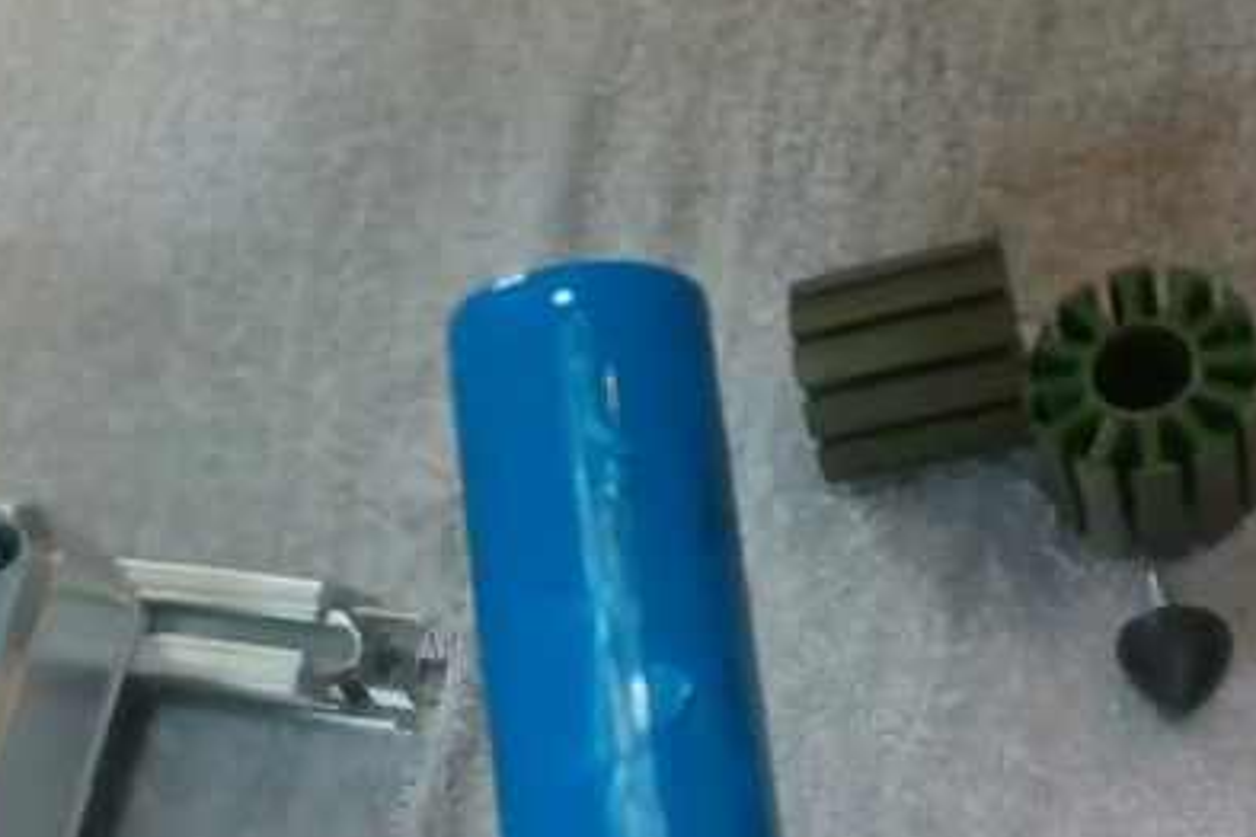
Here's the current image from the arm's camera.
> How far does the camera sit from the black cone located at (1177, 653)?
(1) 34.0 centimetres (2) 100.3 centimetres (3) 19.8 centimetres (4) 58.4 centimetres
1
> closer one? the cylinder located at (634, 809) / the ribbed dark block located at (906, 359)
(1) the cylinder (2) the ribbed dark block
1
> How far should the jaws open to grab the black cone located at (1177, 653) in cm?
1.9 centimetres
